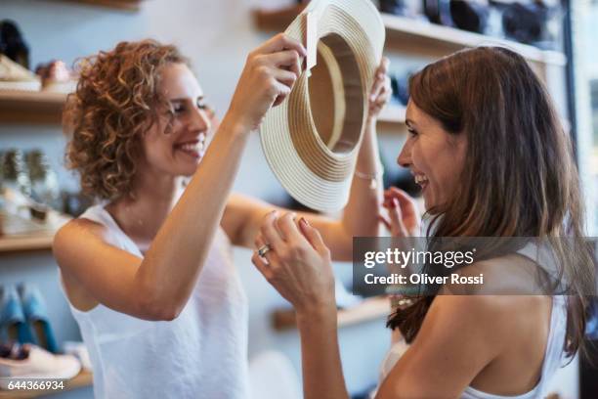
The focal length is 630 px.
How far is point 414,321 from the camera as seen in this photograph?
838 mm

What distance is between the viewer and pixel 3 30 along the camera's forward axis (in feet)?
5.05

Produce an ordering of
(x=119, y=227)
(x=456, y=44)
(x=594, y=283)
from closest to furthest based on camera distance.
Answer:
(x=594, y=283) < (x=119, y=227) < (x=456, y=44)

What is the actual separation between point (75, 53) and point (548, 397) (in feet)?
7.30

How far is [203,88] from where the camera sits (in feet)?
6.58

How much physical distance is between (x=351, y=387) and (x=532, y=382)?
1.76 metres

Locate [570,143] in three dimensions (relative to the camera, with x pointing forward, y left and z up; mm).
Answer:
(829, -359, 74)

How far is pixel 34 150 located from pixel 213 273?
81cm

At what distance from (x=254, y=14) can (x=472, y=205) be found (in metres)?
1.55

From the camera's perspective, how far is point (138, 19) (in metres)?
1.85

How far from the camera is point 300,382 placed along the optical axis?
7.18ft

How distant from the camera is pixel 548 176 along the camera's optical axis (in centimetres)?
78

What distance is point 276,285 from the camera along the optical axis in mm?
773

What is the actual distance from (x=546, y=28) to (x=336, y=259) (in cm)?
236

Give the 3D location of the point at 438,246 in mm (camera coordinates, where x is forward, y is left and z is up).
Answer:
(815, -181, -62)

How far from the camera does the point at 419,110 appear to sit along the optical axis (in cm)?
82

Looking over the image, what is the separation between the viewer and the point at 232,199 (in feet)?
4.22

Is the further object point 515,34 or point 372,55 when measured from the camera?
point 515,34

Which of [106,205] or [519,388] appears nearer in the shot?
[519,388]

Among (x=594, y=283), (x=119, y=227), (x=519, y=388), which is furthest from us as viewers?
(x=119, y=227)

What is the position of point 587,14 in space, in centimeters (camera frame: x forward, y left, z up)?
(339, -156, 100)

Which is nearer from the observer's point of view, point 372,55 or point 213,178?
point 213,178

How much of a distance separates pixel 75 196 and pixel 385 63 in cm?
98
